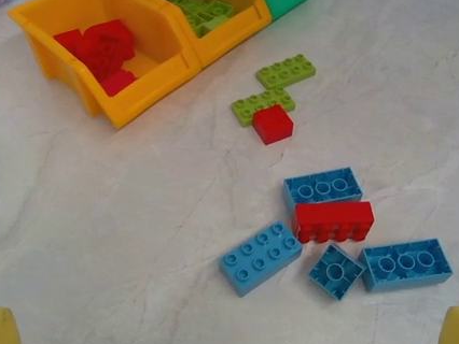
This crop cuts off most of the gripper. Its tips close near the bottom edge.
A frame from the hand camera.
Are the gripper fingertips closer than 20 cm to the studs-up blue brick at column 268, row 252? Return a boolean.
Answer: False
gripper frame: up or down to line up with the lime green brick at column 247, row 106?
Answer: Down
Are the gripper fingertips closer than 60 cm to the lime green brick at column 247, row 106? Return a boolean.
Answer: True
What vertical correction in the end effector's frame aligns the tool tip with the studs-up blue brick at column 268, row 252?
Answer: 13.6 cm down
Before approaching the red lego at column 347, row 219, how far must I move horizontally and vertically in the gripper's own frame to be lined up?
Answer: 10.0 cm right, 11.6 cm down
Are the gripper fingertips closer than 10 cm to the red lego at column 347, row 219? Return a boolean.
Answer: False
